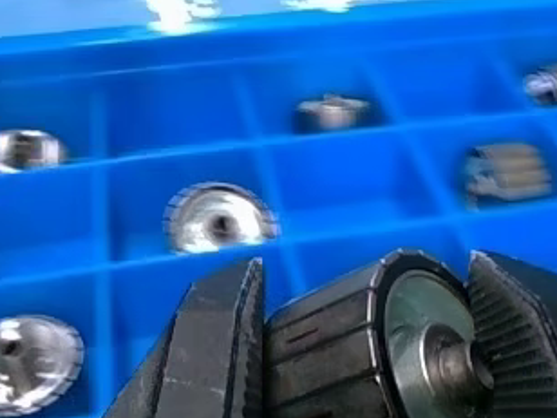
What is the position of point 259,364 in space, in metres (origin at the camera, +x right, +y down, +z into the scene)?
(-0.002, 0.019, 0.087)

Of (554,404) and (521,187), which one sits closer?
(554,404)

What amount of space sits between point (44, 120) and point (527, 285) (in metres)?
0.23

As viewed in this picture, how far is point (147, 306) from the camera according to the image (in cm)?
21.5

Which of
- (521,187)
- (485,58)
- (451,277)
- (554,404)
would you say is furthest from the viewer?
(485,58)

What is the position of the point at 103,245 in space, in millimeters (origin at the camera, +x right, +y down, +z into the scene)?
(-54, 11, 222)

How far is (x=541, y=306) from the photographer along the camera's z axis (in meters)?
0.08

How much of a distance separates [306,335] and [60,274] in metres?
0.13

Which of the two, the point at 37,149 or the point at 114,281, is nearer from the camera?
the point at 114,281

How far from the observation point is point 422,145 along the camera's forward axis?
0.26 meters

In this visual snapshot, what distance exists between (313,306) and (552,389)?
33mm

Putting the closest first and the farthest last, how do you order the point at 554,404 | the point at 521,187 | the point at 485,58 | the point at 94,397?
the point at 554,404, the point at 94,397, the point at 521,187, the point at 485,58

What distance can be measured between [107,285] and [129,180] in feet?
0.15

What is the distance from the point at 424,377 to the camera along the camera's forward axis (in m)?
0.08

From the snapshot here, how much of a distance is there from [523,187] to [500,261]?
16.4cm

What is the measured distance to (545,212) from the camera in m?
0.23

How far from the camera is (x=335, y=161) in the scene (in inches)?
10.06

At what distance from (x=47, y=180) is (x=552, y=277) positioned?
185 millimetres

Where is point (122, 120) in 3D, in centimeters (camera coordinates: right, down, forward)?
(-6.1, -3.5, 27.9)

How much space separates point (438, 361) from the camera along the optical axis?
0.09 m

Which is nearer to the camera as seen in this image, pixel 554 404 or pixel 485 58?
pixel 554 404

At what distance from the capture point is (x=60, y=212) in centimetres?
24.3

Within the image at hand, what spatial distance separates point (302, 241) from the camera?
0.21m
